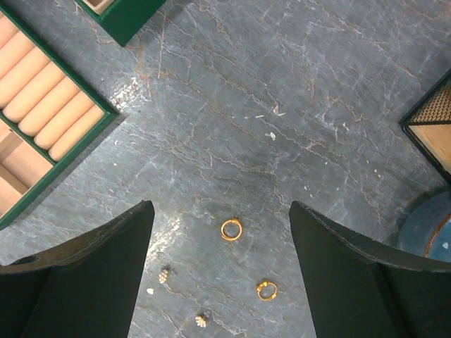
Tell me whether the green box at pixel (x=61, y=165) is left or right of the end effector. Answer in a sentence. To reach the green box at pixel (x=61, y=165), the hand has to go left.
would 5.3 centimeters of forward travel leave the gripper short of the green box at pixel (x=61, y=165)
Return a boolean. True
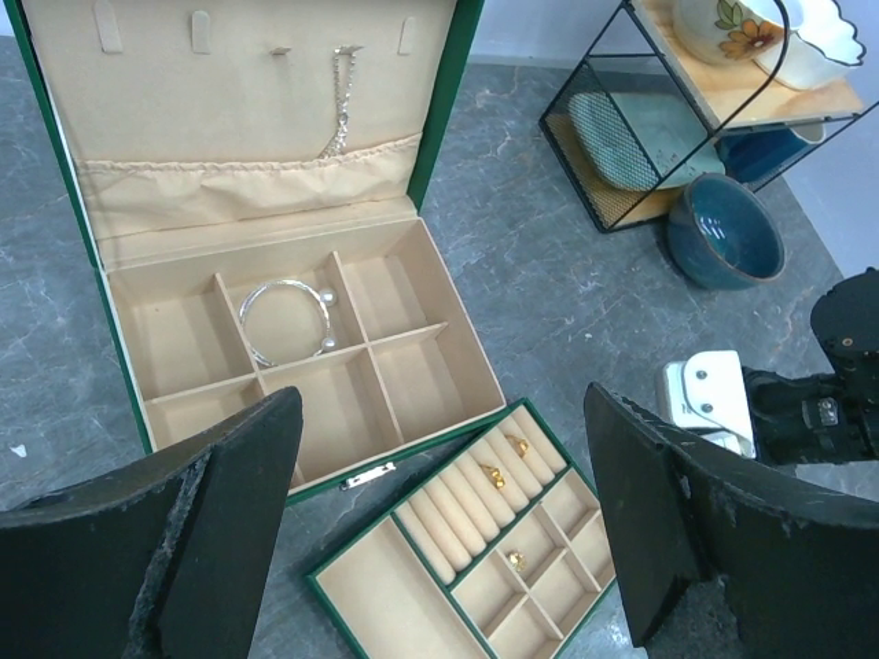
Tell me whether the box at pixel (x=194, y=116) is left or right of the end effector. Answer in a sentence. To reach the box at pixel (x=194, y=116), the hand has to go left.
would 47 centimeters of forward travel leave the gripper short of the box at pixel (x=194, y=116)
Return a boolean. False
